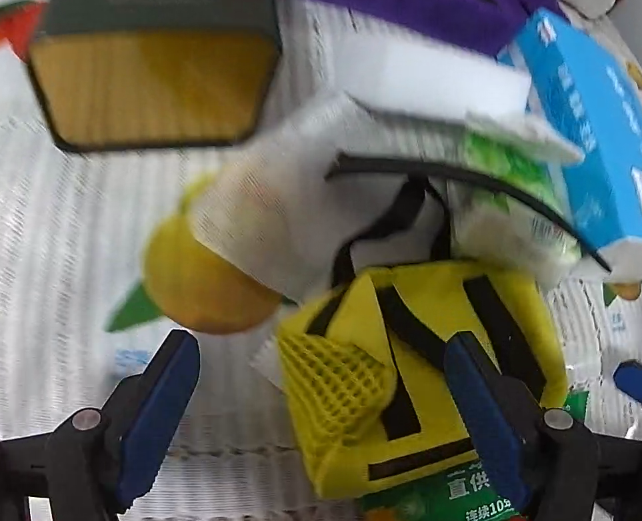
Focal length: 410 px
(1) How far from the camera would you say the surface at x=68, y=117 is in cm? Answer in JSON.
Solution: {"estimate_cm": 11.5}
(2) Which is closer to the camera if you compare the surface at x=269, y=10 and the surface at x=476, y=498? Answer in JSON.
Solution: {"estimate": "surface at x=269, y=10"}
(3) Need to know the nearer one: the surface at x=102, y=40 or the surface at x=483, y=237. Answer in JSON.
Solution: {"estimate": "surface at x=102, y=40"}
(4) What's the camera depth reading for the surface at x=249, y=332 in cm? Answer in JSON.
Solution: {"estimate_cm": 13.6}
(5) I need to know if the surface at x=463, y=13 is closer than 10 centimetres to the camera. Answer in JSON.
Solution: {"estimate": false}
